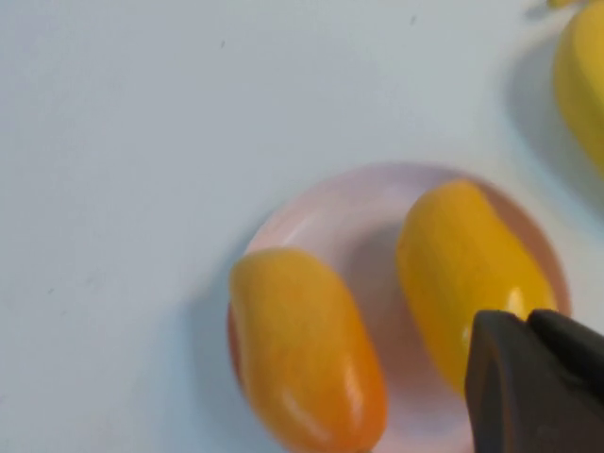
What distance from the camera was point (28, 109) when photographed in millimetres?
499

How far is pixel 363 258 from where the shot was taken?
1.139 feet

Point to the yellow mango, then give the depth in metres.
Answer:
[468,264], 0.267 metres

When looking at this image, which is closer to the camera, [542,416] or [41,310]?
[542,416]

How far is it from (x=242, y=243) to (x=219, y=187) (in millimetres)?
53

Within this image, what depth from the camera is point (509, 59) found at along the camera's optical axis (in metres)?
0.398

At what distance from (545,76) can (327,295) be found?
0.226 m

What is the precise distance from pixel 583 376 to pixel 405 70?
1.173ft

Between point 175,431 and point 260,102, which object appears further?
point 260,102

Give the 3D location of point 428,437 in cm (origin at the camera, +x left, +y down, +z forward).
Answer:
(-6.6, 10.2, 28.9)

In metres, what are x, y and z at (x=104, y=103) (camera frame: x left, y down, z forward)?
(0.162, -0.109, 0.479)

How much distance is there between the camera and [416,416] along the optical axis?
0.295 metres

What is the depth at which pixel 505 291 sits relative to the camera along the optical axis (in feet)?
0.840

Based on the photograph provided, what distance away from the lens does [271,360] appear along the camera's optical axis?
27.0 centimetres

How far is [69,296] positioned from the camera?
38.7 cm

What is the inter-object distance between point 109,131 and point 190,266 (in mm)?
155

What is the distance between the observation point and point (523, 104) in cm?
37.7

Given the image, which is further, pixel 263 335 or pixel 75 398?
pixel 75 398
